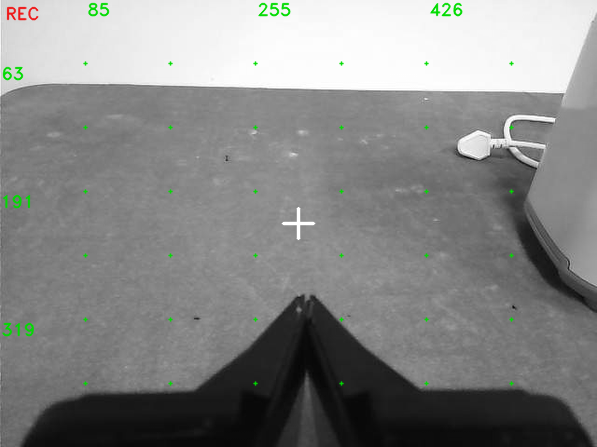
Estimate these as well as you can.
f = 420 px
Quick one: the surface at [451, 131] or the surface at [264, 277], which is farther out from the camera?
surface at [451, 131]
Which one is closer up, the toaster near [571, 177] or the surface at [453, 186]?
toaster near [571, 177]
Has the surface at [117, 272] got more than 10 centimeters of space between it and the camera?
yes
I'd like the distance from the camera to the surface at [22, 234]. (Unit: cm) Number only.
34.4
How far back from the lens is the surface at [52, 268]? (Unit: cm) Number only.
31.1
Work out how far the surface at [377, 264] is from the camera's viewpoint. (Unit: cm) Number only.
33.0
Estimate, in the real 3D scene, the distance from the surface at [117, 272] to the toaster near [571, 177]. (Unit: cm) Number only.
33.3
